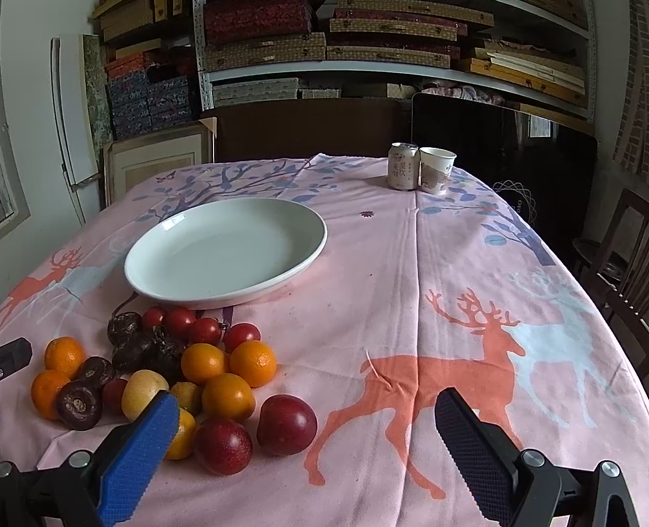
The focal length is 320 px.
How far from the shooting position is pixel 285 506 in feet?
0.475

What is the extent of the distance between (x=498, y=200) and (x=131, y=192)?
83.9 cm

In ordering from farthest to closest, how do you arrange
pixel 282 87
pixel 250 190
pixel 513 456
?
pixel 282 87
pixel 250 190
pixel 513 456

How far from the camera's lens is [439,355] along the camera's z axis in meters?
0.259

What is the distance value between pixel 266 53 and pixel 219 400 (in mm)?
1406

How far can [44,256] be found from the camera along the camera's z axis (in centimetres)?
104.3

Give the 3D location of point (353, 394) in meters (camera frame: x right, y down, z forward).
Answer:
(0.023, 0.099, 0.227)

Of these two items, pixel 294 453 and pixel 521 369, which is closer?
pixel 294 453

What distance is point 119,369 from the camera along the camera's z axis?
0.227 meters

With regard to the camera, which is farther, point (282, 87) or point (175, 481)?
point (282, 87)

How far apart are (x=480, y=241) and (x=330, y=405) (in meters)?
0.333

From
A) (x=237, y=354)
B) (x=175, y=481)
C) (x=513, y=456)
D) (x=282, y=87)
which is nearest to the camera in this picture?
(x=513, y=456)

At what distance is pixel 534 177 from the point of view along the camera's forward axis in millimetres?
1178

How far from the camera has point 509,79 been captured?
105.9cm

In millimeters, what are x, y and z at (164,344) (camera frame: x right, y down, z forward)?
(-133, 65, 235)

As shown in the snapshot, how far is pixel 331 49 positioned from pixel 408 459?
1424 millimetres

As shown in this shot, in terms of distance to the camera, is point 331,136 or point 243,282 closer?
point 243,282

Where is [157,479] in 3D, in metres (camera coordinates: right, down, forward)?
(-0.110, 0.140, 0.153)

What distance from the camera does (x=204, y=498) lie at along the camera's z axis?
145mm

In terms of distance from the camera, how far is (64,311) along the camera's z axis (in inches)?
12.17

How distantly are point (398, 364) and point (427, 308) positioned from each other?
8.4cm

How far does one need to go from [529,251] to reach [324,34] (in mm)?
1222

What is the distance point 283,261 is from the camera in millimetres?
380
